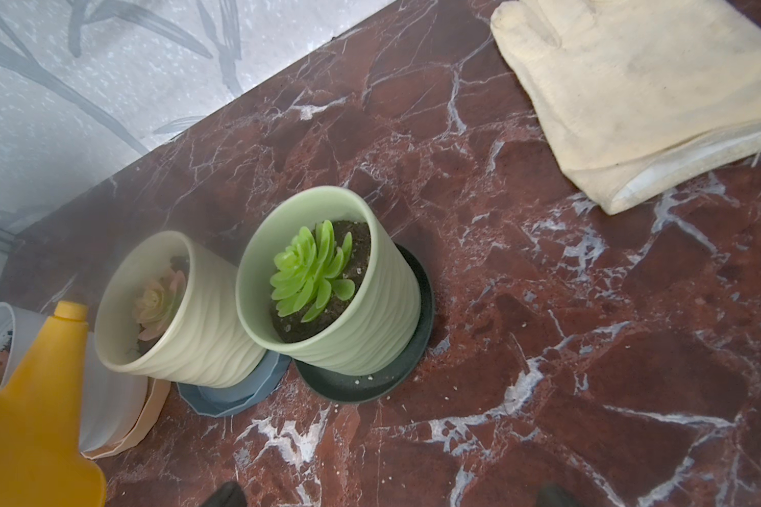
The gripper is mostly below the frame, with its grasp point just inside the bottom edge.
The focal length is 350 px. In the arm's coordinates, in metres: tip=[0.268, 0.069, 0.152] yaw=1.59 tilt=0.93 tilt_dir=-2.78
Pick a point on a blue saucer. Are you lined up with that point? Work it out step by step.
Blue saucer: at (212, 401)
Where the gripper would land if lowered straight down: (486, 471)
Error right in the image ≈ -0.241 m
Error up in the image ≈ 0.050 m
Image right, in the arm's axes = (cos(yaw), sin(yaw)) = (cos(1.59), sin(1.59)) = (-0.019, 1.000)
Image up, in the arm's axes = (-sin(yaw), cos(yaw)) = (-1.000, -0.019)
Move = error right × image right + error up × image up = -0.241 × (-0.019, 1.000) + 0.050 × (-1.000, -0.019) = (-0.045, -0.242) m
Target = tip + move = (0.268, 0.069) + (-0.045, -0.242) = (0.223, -0.173) m
Length of the move = √((-0.045)² + (-0.242)²) = 0.246 m
Lined up (within 0.02 m)? 0.246 ≥ 0.02, so no
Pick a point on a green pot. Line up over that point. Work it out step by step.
Green pot: at (368, 334)
Where the gripper would land if lowered straight down: (486, 471)
Error right in the image ≈ -0.052 m
Error up in the image ≈ 0.072 m
Image right, in the arm's axes = (cos(yaw), sin(yaw)) = (cos(1.59), sin(1.59)) = (-0.019, 1.000)
Image up, in the arm's axes = (-sin(yaw), cos(yaw)) = (-1.000, -0.019)
Move = error right × image right + error up × image up = -0.052 × (-0.019, 1.000) + 0.072 × (-1.000, -0.019) = (-0.071, -0.053) m
Target = tip + move = (0.268, 0.069) + (-0.071, -0.053) = (0.197, 0.016) m
Length of the move = √((-0.071)² + (-0.053)²) = 0.089 m
Lined up to begin with (within 0.02 m)? 0.089 ≥ 0.02, so no
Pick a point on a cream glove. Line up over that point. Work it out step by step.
Cream glove: at (661, 86)
Where the gripper would land if lowered straight down: (486, 471)
Error right in the image ≈ 0.149 m
Error up in the image ≈ 0.239 m
Image right, in the arm's axes = (cos(yaw), sin(yaw)) = (cos(1.59), sin(1.59)) = (-0.019, 1.000)
Image up, in the arm's axes = (-sin(yaw), cos(yaw)) = (-1.000, -0.019)
Move = error right × image right + error up × image up = 0.149 × (-0.019, 1.000) + 0.239 × (-1.000, -0.019) = (-0.242, 0.144) m
Target = tip + move = (0.268, 0.069) + (-0.242, 0.144) = (0.026, 0.213) m
Length of the move = √((-0.242)² + 0.144²) = 0.282 m
Lined up to begin with (within 0.02 m)? 0.282 ≥ 0.02, so no
